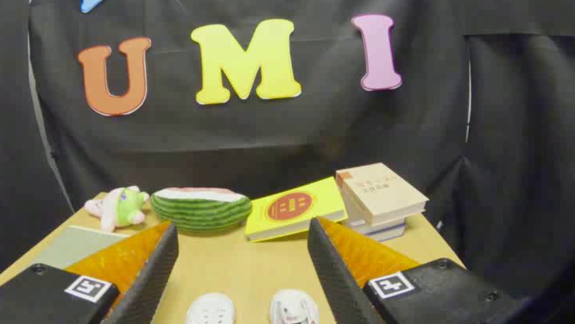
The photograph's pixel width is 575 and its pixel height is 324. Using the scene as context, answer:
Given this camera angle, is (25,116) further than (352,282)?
Yes

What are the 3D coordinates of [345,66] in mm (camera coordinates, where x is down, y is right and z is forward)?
(-351, 204, 777)

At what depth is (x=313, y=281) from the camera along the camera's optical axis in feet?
1.701

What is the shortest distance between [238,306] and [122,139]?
0.760m

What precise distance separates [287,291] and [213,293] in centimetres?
15.8

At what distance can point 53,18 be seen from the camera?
54.2cm

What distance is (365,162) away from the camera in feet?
3.033

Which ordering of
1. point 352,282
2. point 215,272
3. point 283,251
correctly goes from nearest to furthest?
point 352,282 < point 215,272 < point 283,251

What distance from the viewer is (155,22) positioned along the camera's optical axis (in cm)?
65.1

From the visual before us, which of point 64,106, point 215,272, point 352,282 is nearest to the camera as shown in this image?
point 352,282

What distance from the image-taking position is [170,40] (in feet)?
2.252

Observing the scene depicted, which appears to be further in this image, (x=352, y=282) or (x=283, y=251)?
(x=283, y=251)

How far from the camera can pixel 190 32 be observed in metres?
0.687

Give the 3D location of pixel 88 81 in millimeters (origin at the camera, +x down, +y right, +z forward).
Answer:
(-324, -742, 693)

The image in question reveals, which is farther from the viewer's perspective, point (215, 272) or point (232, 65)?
point (232, 65)

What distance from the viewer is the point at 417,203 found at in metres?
0.563

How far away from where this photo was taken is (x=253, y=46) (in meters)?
0.731

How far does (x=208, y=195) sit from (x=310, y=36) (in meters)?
0.643

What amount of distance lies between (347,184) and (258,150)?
32.9cm

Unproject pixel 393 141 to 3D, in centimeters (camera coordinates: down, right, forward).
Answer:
(-7.2, 40.5, 90.5)

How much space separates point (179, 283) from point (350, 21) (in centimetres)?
101.2

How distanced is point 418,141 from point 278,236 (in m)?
0.672

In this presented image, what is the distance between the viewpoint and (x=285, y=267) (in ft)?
1.863
